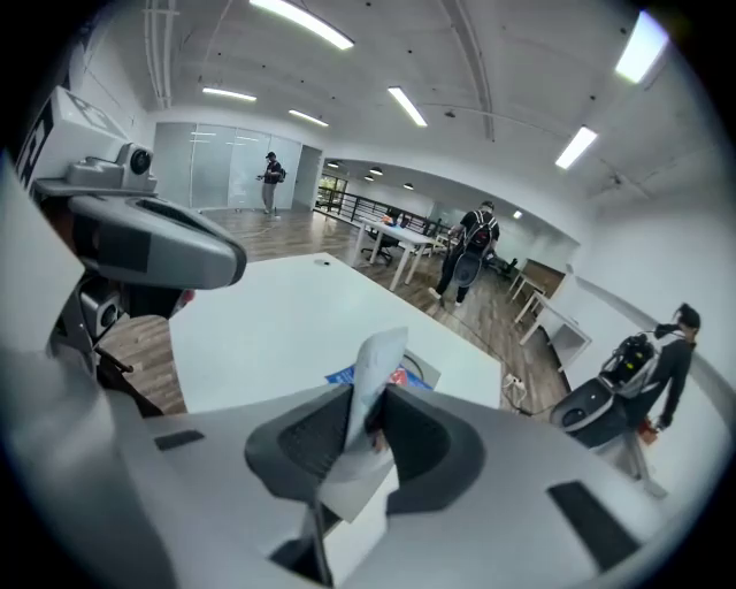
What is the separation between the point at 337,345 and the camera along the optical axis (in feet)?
1.12

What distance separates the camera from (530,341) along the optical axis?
7.524 feet

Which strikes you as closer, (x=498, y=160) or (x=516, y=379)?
(x=516, y=379)

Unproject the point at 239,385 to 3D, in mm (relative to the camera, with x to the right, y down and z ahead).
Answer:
(-195, 129, 209)

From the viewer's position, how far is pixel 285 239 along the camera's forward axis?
2.85 m

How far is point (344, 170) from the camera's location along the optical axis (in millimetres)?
5171

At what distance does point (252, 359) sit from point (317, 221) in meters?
5.17

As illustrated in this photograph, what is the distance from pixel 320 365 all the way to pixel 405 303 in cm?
35.9

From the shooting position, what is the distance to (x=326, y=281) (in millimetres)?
538

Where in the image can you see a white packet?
(376, 380)

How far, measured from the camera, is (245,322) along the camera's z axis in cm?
30.7

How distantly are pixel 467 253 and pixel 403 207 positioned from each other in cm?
382.7

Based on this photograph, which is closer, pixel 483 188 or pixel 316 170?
pixel 483 188

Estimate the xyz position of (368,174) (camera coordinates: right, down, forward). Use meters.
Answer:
(-0.054, -4.035, 4.871)

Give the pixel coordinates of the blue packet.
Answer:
(345, 377)

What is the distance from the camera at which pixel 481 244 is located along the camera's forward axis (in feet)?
6.45

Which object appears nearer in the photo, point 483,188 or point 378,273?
point 378,273

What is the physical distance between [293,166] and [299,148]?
58.6 centimetres

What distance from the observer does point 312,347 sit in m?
0.32
